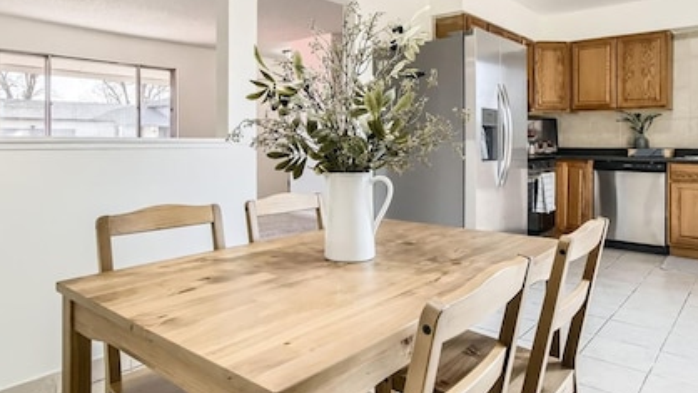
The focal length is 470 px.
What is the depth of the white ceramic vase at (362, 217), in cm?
139.6
